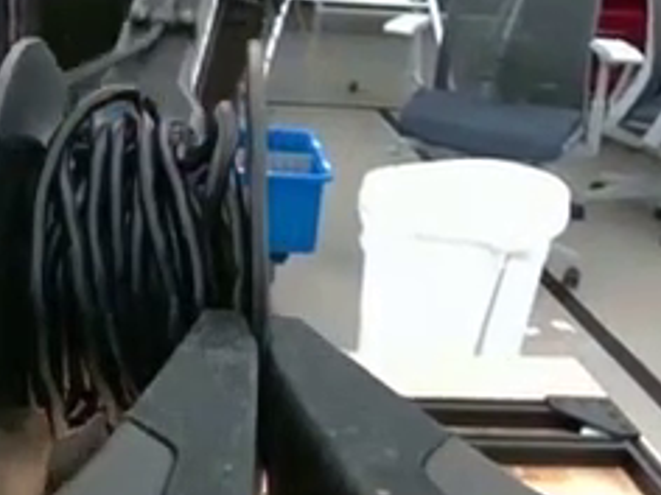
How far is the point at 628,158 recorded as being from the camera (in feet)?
14.154

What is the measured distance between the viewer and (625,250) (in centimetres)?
356.8

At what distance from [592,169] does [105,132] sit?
4237 mm

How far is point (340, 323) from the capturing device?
2.629m

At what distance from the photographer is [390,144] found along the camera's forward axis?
4470 millimetres

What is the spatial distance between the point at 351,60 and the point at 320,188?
11.394ft

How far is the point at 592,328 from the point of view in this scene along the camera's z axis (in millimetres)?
2929

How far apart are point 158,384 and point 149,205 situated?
0.132ft

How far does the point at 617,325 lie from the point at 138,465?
3037mm

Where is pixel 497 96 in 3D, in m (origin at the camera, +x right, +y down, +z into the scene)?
(0.545, -0.516, 3.180)

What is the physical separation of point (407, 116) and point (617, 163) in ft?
5.418

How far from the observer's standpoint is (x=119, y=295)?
0.380 ft

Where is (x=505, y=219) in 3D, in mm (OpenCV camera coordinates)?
(340, -60, 1912)

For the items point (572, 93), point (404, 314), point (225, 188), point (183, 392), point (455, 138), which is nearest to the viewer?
point (183, 392)

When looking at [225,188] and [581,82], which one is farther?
[581,82]

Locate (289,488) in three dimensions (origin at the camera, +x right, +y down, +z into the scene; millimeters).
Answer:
(-4, 23, 87)

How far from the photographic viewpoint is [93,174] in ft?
0.387

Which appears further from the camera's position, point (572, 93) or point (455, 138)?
point (572, 93)

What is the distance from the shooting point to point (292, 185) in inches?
84.98

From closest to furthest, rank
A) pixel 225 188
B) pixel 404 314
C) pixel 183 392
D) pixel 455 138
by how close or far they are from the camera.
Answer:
pixel 183 392 → pixel 225 188 → pixel 404 314 → pixel 455 138

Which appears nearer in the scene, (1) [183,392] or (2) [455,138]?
(1) [183,392]

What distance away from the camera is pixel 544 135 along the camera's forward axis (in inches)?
111.33
